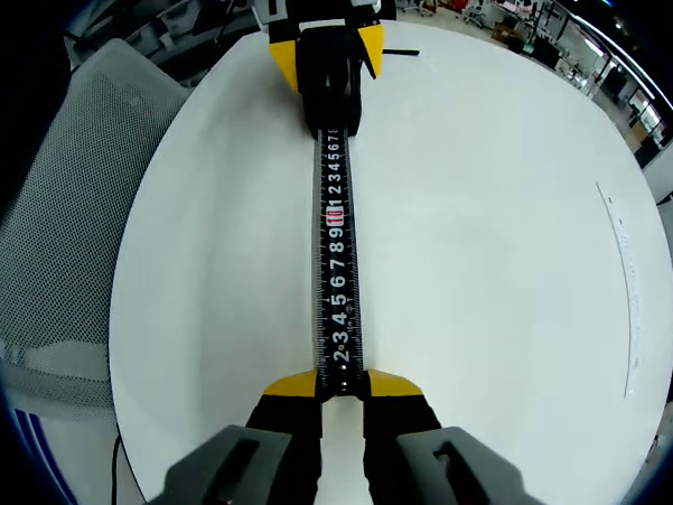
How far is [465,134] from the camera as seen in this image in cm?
17.7

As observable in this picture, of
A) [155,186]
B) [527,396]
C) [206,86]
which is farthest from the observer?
[206,86]

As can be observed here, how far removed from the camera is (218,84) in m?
0.237

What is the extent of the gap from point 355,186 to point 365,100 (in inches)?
4.34

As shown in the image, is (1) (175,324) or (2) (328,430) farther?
(1) (175,324)

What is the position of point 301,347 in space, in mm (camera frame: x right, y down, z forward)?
(-20, 55, 128)

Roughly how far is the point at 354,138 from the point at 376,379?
172 mm

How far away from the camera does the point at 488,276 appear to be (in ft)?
0.441

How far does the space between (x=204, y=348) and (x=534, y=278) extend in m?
0.240

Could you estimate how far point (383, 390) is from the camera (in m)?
0.080

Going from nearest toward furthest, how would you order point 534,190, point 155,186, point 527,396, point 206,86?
point 527,396 < point 534,190 < point 155,186 < point 206,86

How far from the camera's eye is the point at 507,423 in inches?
3.85

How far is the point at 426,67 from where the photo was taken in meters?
0.224

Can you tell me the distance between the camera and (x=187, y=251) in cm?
15.3

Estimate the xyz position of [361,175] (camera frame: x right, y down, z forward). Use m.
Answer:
(0.017, -0.056, 0.164)

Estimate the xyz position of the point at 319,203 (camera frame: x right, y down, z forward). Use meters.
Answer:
(-0.010, -0.031, 0.145)

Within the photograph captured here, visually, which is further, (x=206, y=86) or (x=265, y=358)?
(x=206, y=86)

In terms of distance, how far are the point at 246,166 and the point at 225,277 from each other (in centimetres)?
9.1

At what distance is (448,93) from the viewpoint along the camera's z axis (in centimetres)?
20.2

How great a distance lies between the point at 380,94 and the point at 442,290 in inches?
7.76

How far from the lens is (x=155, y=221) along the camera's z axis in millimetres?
165

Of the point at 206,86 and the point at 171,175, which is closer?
the point at 171,175

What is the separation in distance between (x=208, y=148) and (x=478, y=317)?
263mm
